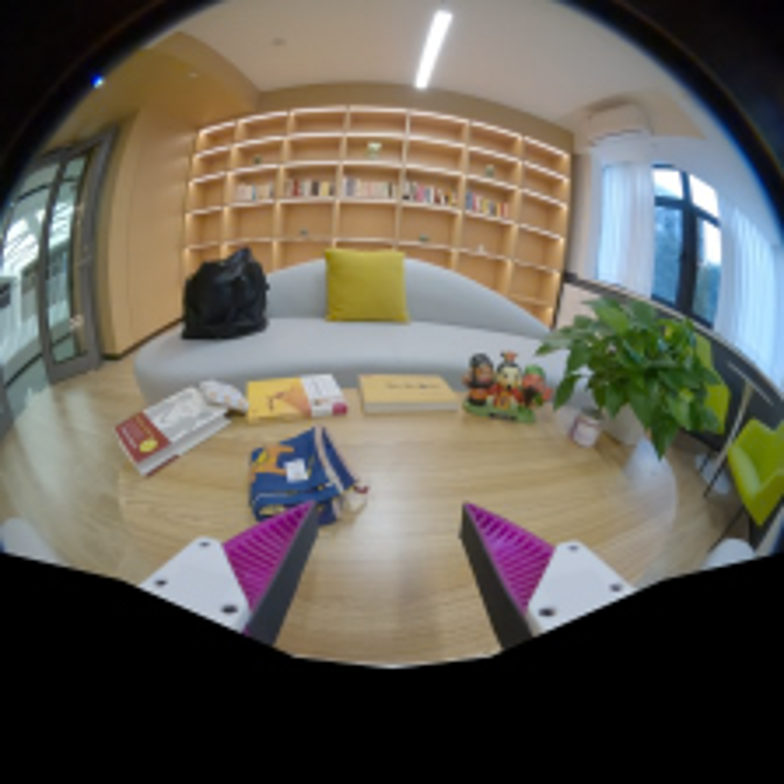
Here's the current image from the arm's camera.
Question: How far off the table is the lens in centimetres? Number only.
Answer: 32.7

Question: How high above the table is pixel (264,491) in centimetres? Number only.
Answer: 3.5

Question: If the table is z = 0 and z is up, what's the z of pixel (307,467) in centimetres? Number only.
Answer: 4.6

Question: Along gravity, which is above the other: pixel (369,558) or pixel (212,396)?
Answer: pixel (212,396)

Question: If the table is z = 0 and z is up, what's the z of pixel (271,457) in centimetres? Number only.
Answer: 4.2

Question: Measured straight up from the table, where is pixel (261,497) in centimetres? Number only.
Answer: 3.3

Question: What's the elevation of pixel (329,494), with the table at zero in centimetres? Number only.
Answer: 3.8

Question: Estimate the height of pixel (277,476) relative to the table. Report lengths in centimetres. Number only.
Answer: 3.8

